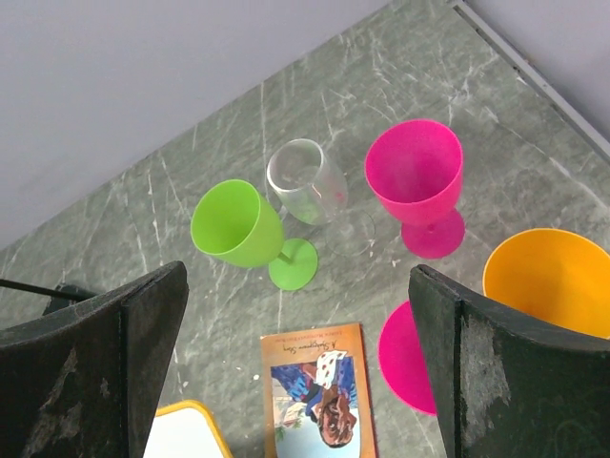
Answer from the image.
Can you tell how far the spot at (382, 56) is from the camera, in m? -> 0.599m
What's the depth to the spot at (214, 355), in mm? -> 513mm
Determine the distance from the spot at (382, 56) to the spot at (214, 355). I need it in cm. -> 52.0cm
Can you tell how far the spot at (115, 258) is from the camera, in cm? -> 66.3cm
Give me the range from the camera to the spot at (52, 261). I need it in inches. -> 28.7in
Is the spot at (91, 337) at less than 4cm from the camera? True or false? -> false
